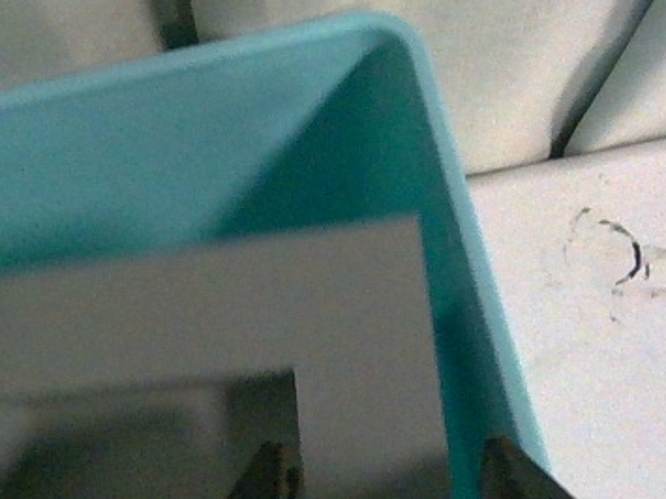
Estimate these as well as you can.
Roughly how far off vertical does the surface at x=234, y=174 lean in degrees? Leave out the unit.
7

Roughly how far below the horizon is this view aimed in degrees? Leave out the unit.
65

